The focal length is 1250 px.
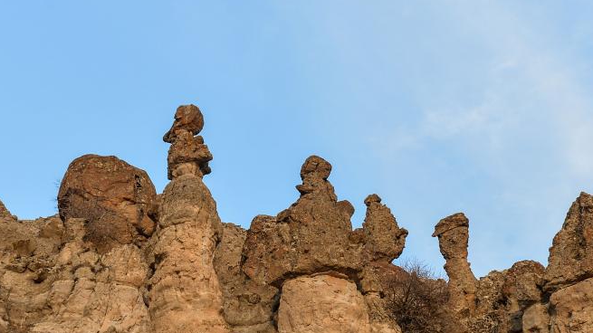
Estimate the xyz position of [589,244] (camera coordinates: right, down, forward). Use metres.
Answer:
(8.02, 2.14, 34.58)

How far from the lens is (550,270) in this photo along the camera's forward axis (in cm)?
3505

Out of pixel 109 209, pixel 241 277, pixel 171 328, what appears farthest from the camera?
pixel 109 209

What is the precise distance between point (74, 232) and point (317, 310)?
885cm

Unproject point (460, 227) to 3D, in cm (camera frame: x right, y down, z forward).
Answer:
(603, 225, 4632)

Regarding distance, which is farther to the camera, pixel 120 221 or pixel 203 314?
pixel 120 221

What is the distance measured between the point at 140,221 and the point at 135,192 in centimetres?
209

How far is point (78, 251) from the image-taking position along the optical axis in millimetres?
35656

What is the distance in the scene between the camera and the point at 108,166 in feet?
152

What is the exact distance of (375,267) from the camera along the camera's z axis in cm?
4381

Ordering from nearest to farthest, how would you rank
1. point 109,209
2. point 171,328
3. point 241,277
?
1. point 171,328
2. point 241,277
3. point 109,209

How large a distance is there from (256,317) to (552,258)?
8.46m

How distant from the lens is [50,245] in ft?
125

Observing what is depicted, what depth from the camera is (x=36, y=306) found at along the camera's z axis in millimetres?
32731

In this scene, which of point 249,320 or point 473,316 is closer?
point 249,320

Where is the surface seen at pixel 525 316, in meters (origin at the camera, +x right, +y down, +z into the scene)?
(6.47, 4.24, 35.66)

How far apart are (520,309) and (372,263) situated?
23.2ft

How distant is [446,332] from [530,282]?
16.7 feet

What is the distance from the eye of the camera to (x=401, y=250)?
4526 cm

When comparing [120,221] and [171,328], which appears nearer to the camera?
[171,328]

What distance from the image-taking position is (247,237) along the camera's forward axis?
39.7m

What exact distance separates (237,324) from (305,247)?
117 inches

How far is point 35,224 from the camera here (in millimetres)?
42730
